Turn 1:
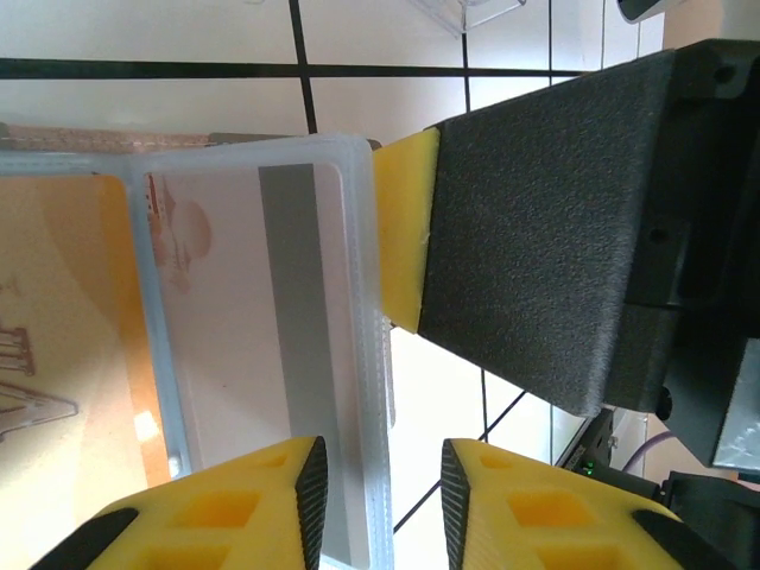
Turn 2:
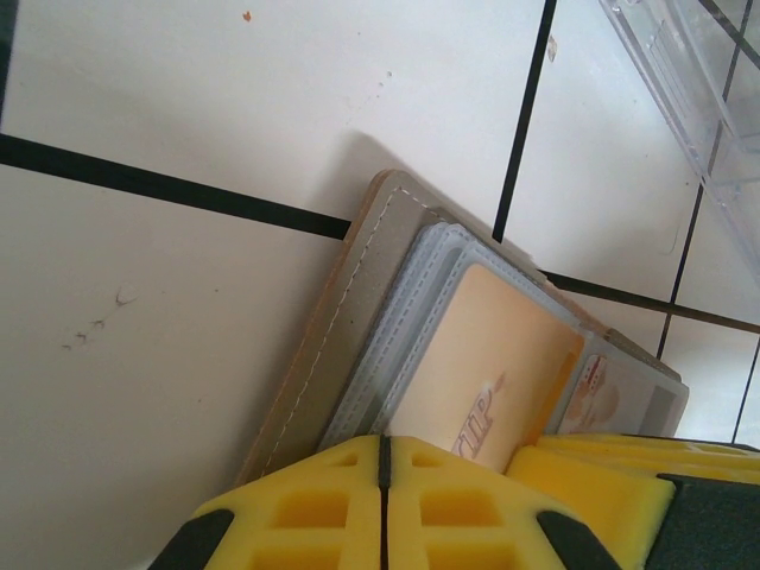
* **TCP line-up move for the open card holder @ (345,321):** left by 0.8 cm, up by 2.8 cm
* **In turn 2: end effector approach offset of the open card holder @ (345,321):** 0.7 cm
